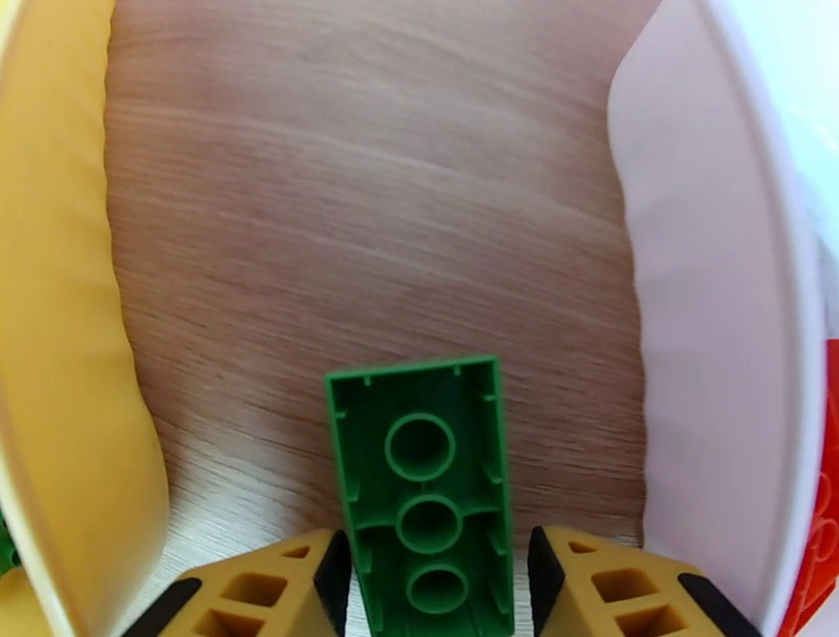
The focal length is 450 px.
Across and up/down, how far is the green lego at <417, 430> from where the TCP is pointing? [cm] Left by 0.5cm, then up by 2.9cm
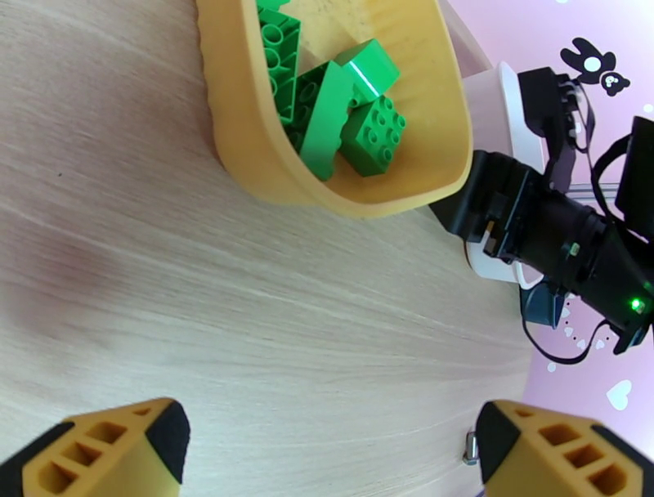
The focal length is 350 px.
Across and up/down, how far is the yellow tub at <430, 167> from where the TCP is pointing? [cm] Right by 6.6cm, then up by 3.6cm
